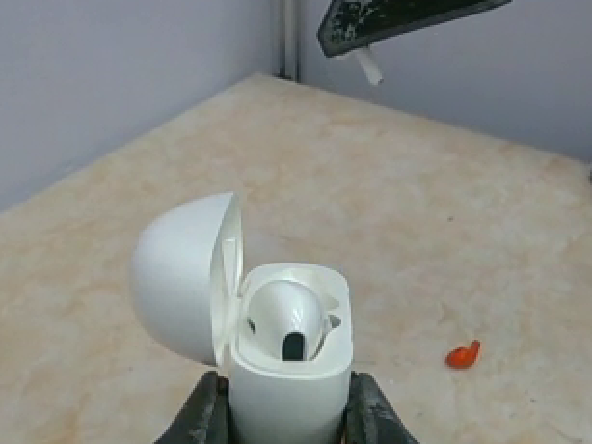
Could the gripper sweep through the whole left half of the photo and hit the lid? yes
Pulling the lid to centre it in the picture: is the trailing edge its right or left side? left
